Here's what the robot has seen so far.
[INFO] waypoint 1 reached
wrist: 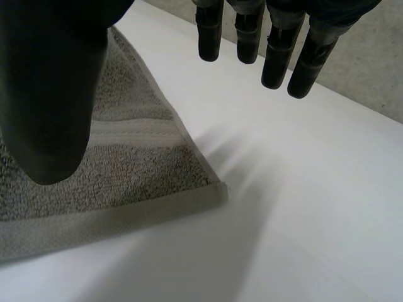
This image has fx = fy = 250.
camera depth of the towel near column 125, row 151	19.8 centimeters
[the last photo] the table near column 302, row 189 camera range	24.1 centimeters
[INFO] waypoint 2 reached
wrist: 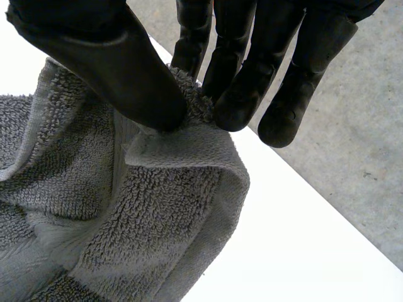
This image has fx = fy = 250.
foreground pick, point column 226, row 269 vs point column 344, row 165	Point column 226, row 269
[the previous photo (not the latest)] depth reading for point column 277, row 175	24.6 centimeters
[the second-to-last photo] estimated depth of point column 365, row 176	30.2 centimeters
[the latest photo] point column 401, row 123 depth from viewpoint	49.5 centimeters
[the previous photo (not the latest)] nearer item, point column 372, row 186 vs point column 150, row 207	Point column 150, row 207
